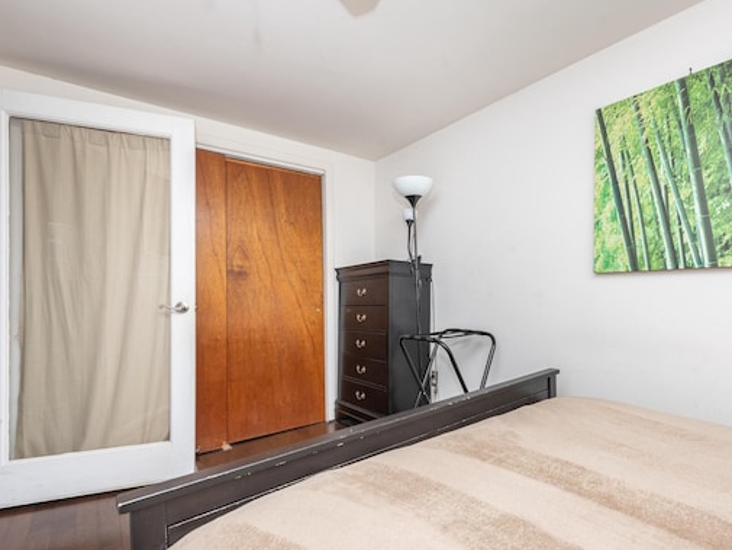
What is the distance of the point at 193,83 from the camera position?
7.21ft

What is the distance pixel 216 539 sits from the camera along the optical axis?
63 cm

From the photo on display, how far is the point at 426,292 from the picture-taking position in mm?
2783

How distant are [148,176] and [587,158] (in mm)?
2336

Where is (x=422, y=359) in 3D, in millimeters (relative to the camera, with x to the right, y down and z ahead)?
(401, 597, 2691)

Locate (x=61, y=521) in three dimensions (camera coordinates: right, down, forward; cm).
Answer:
(-137, 111, 172)

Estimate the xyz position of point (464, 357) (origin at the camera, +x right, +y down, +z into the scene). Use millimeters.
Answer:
(659, 554, 2535)

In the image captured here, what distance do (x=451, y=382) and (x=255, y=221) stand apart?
1.82 meters

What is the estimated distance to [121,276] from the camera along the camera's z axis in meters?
2.12

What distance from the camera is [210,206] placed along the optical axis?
265cm

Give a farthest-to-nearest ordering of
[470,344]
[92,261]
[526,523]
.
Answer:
[470,344], [92,261], [526,523]

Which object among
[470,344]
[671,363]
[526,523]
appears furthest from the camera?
[470,344]

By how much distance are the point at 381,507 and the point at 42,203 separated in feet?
7.35

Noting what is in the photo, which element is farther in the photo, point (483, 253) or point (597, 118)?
point (483, 253)

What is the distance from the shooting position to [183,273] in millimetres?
2188

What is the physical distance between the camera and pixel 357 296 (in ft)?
9.39

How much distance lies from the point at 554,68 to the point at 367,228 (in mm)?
1750

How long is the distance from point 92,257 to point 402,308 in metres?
1.81

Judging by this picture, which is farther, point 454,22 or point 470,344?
point 470,344

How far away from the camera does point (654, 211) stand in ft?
5.45

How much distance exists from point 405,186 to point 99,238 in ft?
5.79

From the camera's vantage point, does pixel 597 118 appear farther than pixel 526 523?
Yes

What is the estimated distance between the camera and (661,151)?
1.64 metres
